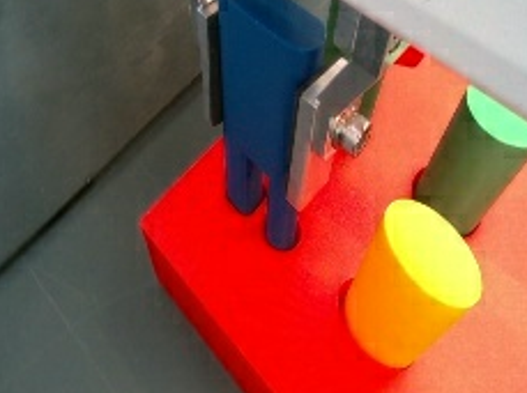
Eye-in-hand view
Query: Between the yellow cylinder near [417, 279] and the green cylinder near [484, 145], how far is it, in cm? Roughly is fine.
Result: About 6 centimetres, straight-line.
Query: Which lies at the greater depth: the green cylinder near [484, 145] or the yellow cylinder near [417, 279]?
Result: The green cylinder is farther.
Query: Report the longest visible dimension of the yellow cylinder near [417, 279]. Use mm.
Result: I'd guess 54 millimetres.
